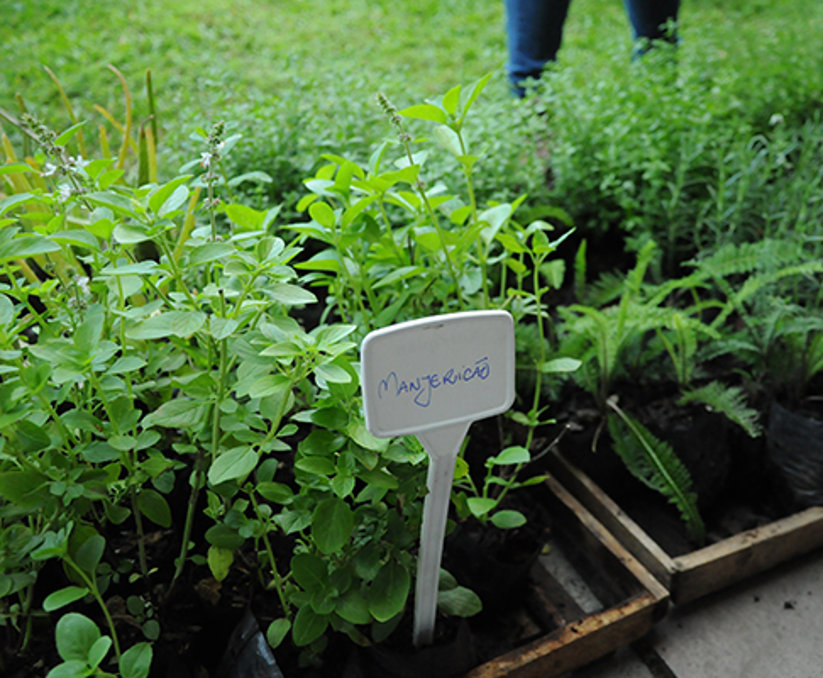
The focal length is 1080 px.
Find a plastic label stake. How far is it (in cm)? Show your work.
Location: (439, 409)
Endpoints: (415, 643), (446, 317)
Span in the image = √((446 − 415)² + (643 − 317)²) = 327 px
True span ≈ 20.3 cm
Depth = focal length × true span / span in the image = 1080 × 20.3 / 327 = 67.0 cm
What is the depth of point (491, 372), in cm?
68.7
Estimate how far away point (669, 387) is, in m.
1.061
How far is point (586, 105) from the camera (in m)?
1.295
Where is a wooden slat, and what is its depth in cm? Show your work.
Location: (613, 519)
Endpoints: (549, 453), (673, 577)
Span in the image = √((673 − 549)² + (577 − 453)²) = 175 px
True span ≈ 15.7 cm
Depth = focal length × true span / span in the image = 1080 × 15.7 / 175 = 96.9 cm
